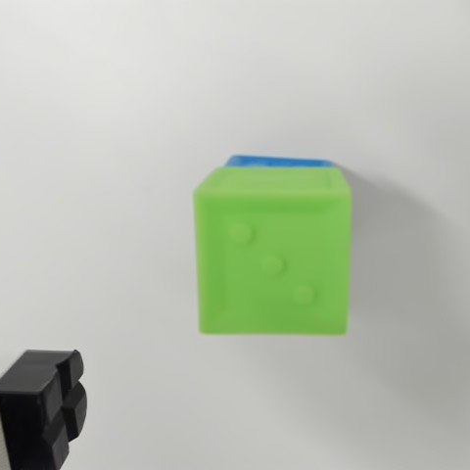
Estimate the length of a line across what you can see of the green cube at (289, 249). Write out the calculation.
Actual span ≈ 5.3 cm
Endpoints: (196, 248), (350, 250)
Span in pixels = √((350 - 196)² + (250 - 248)²) = 154 px
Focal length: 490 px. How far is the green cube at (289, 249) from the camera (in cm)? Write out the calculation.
Distance = focal length · actual span / span in pixels = 490 · 5.3 / 154 = 16.9 cm
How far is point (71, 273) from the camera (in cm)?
28.1
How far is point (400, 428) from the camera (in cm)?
31.0
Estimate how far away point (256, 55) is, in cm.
25.0
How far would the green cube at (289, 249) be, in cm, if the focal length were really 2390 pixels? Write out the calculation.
Distance = focal length · actual span / span in pixels = 2390 · 5.3 / 154 = 82.3 cm
